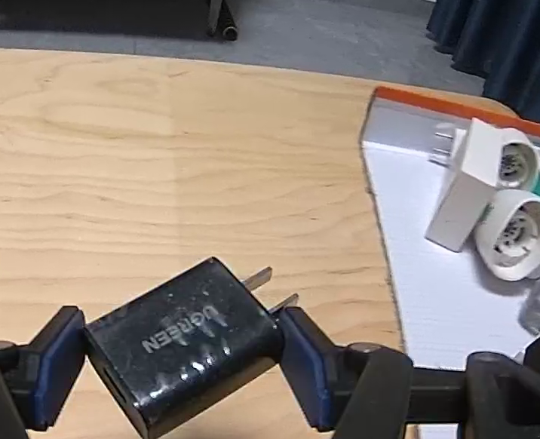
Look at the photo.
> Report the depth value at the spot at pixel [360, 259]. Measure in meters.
0.340 meters
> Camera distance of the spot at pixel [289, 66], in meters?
1.335 meters
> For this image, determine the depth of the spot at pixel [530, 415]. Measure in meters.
0.089 meters
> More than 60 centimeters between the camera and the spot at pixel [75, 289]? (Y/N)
N
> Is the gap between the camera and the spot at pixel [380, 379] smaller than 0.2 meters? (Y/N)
Y
